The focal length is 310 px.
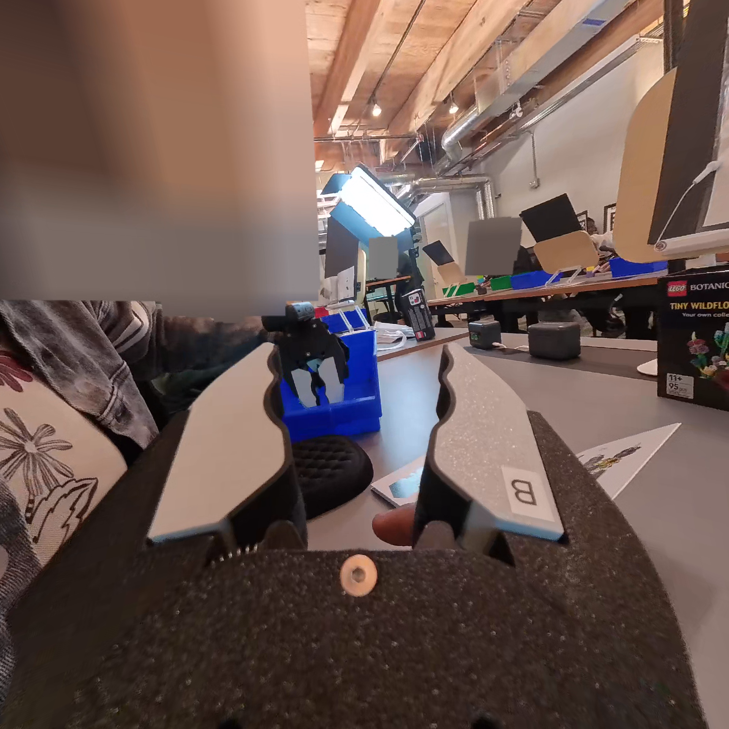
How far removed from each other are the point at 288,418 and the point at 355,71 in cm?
404.0

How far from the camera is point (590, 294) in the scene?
1724 millimetres

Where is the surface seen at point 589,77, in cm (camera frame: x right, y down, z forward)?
(270.7, -345.7, 368.1)

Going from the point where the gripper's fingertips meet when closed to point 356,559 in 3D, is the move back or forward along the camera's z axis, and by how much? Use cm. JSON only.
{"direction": "back", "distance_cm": 9.2}

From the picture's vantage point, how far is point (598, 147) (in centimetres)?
395.5

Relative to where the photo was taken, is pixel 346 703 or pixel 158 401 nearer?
pixel 346 703

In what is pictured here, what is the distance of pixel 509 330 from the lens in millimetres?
2625

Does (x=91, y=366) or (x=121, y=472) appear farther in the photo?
(x=91, y=366)

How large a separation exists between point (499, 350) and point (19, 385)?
0.71m

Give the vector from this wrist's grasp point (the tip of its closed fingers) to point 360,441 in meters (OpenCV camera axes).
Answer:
(-0.004, 0.105, 0.239)

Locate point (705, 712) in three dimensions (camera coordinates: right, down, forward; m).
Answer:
(0.127, 0.129, 0.114)

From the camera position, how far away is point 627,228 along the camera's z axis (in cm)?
43.8

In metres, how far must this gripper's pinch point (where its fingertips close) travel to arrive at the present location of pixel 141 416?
0.32

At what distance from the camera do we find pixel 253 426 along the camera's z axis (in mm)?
83

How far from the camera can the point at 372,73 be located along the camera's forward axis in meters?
3.69

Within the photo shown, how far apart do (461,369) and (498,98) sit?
4491mm

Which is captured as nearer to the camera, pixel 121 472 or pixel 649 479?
pixel 649 479

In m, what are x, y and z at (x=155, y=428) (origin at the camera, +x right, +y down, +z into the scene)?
(-0.243, 0.075, 0.357)

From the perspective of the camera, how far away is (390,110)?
14.856 feet

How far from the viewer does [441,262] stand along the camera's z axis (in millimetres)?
2961

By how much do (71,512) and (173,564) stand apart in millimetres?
251

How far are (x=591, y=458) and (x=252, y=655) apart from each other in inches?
9.05

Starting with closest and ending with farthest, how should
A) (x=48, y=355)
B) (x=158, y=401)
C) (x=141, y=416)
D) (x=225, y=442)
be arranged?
(x=225, y=442)
(x=48, y=355)
(x=141, y=416)
(x=158, y=401)

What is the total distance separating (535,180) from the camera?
4838 millimetres

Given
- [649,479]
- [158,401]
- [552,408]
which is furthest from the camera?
[158,401]

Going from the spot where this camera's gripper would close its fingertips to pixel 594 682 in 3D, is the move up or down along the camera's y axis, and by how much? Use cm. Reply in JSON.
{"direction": "down", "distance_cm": 5.0}

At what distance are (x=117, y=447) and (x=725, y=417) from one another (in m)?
0.57
